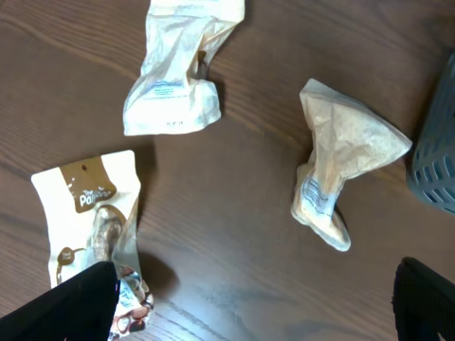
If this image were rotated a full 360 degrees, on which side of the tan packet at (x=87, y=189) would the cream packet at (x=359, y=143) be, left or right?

Right

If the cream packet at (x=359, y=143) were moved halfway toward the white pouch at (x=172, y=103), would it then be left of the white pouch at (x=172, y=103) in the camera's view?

No

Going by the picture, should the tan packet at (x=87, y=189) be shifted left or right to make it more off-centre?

Left

